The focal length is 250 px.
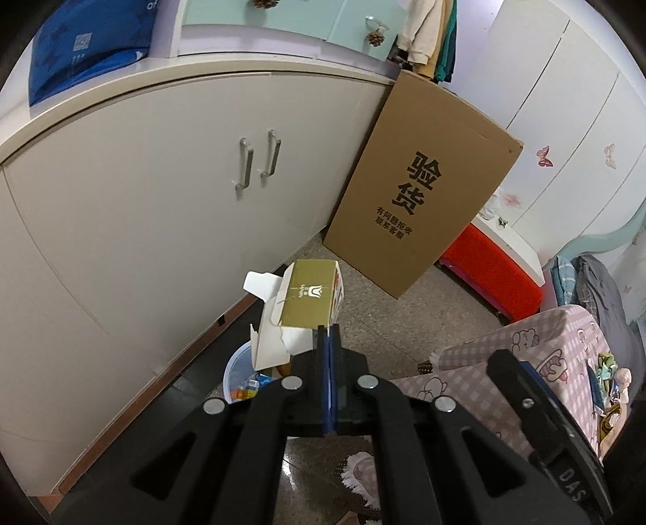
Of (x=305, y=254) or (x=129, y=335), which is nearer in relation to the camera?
(x=129, y=335)

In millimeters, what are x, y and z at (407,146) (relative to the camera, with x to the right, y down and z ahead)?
(260, -388, 684)

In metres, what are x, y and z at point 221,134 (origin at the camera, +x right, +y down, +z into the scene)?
(-0.151, -0.197, 0.302)

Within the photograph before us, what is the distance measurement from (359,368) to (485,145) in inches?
29.53

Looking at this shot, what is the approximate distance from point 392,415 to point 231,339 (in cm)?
81.8

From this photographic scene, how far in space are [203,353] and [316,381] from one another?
0.79 meters

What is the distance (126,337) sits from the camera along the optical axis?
0.36 metres

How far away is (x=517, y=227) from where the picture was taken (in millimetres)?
1168

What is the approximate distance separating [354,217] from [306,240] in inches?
8.40

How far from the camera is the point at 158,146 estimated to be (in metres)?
0.23

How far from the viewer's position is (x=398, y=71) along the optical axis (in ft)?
2.56

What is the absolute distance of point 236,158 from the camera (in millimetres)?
366

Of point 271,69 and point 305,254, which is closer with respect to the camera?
point 271,69

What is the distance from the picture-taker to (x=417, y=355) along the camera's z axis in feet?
3.08

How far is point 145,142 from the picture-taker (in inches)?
7.98

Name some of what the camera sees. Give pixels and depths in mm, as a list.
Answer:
- pale blue waste bin (236, 366): 515 mm

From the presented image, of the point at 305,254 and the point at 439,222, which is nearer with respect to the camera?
the point at 439,222

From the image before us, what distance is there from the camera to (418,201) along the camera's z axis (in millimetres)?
780
